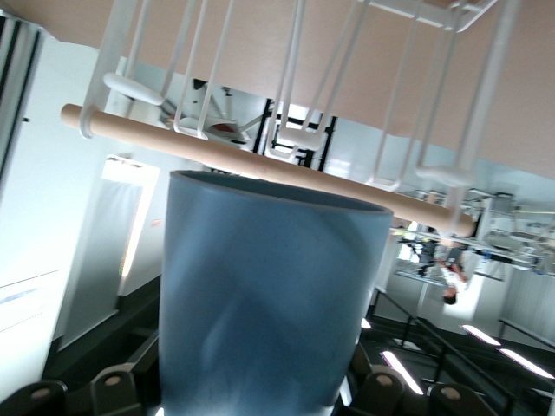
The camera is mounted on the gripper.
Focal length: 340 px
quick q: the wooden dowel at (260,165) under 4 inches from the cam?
no
